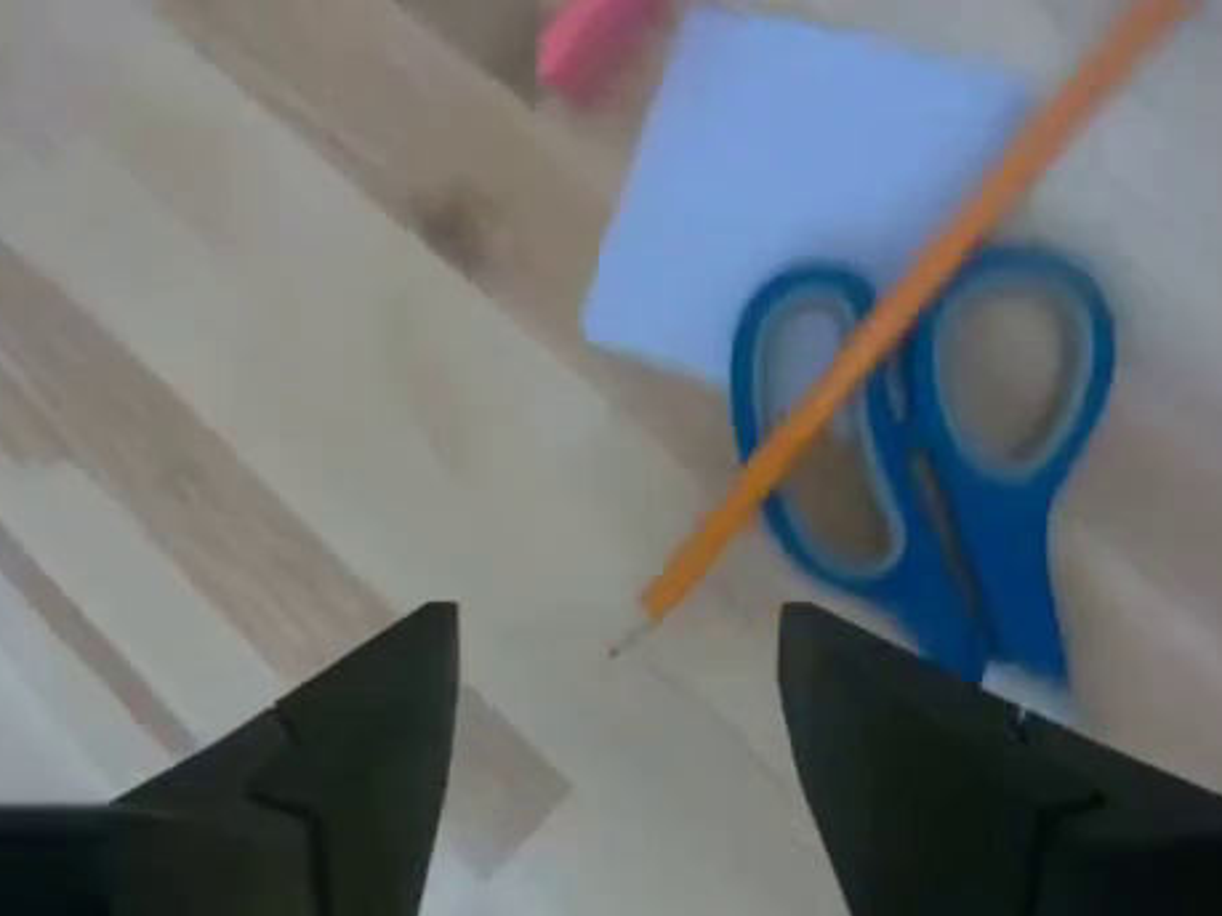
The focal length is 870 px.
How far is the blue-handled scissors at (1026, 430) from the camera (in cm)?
16.9
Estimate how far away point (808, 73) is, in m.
0.18
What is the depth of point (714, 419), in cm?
20.4
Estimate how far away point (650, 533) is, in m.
0.21
